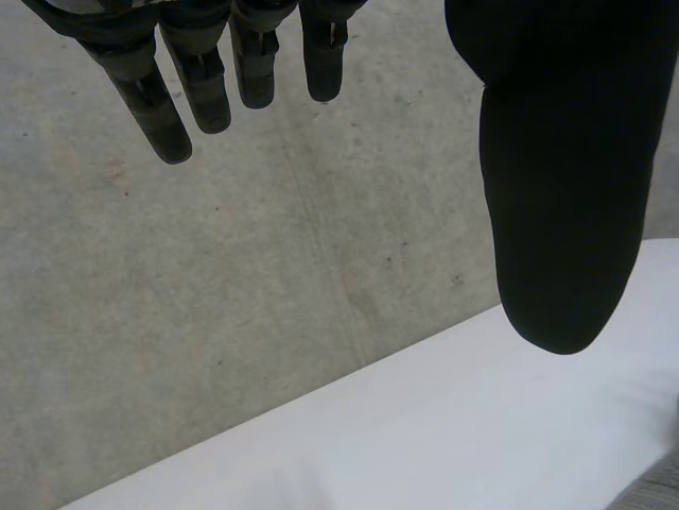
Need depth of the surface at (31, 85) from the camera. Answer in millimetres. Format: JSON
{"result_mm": 543}
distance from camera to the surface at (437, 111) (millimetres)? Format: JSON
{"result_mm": 722}
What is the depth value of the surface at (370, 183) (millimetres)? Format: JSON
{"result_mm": 688}
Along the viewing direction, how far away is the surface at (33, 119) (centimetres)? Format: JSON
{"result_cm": 54.5}
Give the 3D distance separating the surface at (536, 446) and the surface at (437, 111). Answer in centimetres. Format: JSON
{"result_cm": 55.2}
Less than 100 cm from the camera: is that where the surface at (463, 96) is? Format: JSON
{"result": true}
